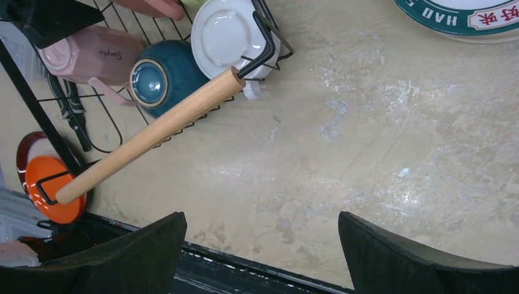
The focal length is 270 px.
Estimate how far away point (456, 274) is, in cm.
5.7
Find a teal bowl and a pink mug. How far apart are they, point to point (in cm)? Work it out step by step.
Teal bowl: pixel (166, 78), depth ≈ 33.2 cm
Pink mug: pixel (90, 58), depth ≈ 31.9 cm
Offset across the image ≈ 9.1 cm
Depth offset = 33.2 - 31.9 = 1.3 cm
Total distance = √(offset across the image² + depth offset²) = √(9.1² + 1.3²) = 9.2 cm
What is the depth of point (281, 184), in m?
0.417
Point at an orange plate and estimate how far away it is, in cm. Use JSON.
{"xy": [46, 165], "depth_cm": 54.6}
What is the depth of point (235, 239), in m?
0.470
